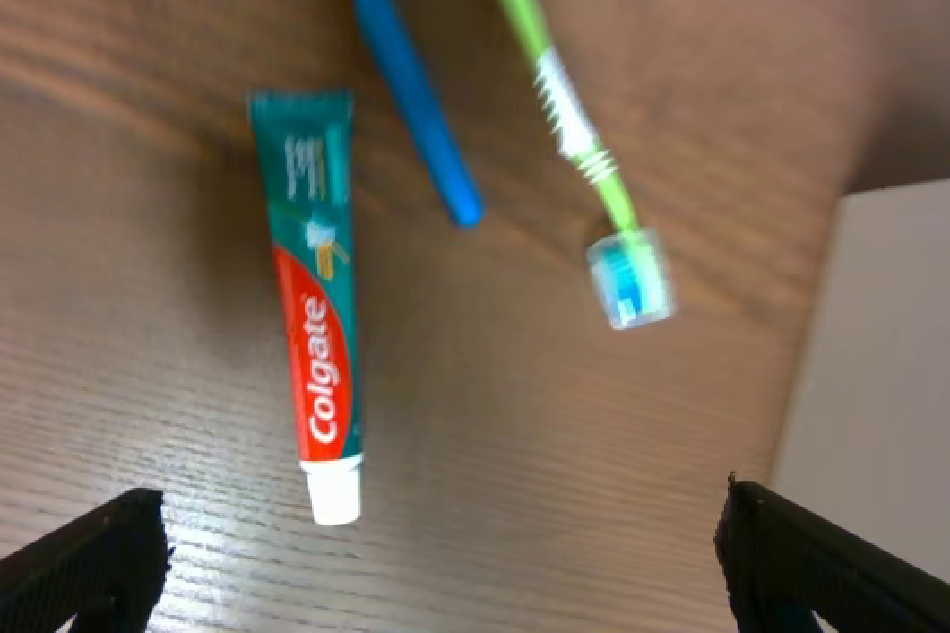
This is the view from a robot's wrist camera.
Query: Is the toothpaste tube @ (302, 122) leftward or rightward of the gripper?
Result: That's left.
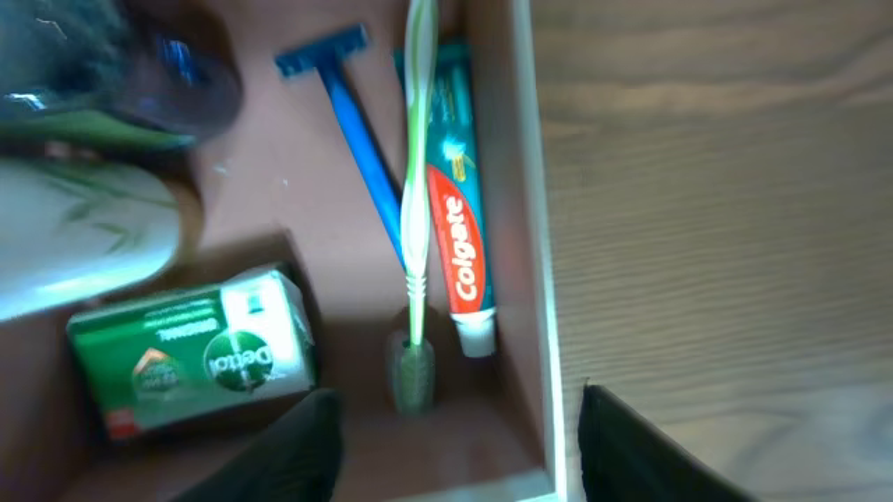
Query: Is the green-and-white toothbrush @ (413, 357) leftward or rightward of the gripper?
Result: That's left.
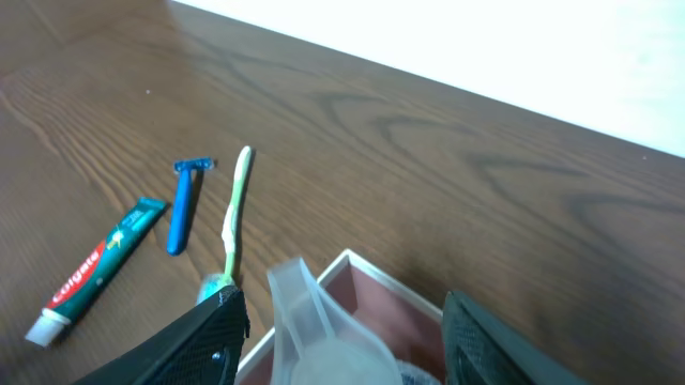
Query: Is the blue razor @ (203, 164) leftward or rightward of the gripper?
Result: That's left.
